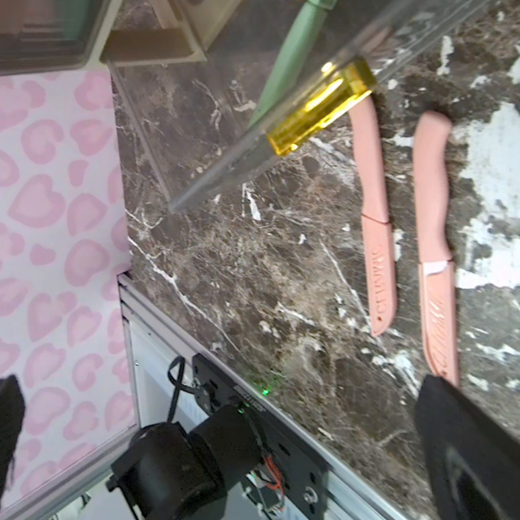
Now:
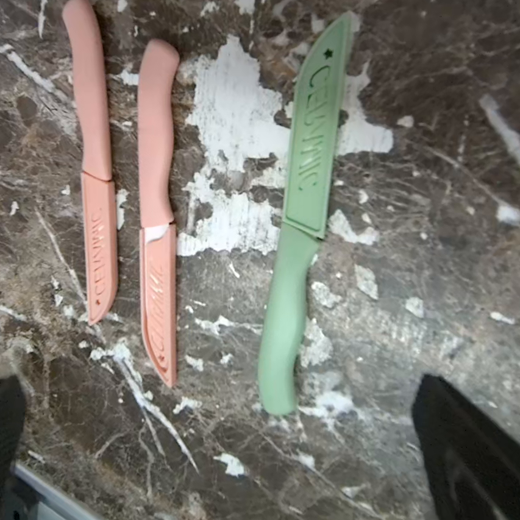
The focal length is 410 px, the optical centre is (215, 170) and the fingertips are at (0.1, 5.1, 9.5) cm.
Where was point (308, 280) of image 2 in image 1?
out of view
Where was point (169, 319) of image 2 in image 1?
[450, 341]
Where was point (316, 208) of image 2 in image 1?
out of view
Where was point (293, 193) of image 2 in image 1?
out of view
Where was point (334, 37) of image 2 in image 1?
out of view
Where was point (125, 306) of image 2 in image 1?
[404, 325]
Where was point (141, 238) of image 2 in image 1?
[420, 271]
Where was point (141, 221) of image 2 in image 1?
[419, 257]
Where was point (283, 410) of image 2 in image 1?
out of view
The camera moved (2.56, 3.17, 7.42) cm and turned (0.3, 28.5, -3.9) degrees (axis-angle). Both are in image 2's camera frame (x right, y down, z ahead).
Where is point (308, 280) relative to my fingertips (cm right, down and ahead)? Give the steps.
Same point in image 1: out of view, so can't triangulate
Estimated depth ≈ 18.9 cm
Right of the camera ≈ 4.3 cm
Down from the camera ≈ 4.7 cm
Offset = (right, down, depth) - fingertips = (4.3, 4.7, 18.9) - (0.1, 5.1, 9.5) = (4.2, -0.4, 9.4) cm
Would the fingertips close on that exact spot? no
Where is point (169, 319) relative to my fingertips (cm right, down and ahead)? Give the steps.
Same point in image 1: (450, 341)
Lens distortion: small
With the camera's turn undone = (450, 341) rotated by (-0.3, -28.5, 3.9) degrees = (215, 329)
Parallax in x = 215 - 169 = 46 px
Pixels from centre = 215 - 215 = 0 px
Depth = (focal length * move right - pixels from centre * move ahead) / parallax = (410 * 2.56 - 0 * 7.42) / 46 = (1049.6 - 0) / 46 = 1049.6 / 46 = 22.8 cm
Right of the camera ≈ -2.6 cm
Down from the camera ≈ 7.7 cm
Offset = (right, down, depth) - fingertips = (-2.6, 7.7, 22.8) - (0.1, 5.1, 9.5) = (-2.7, 2.6, 13.3) cm
Would the fingertips close on that exact spot? no
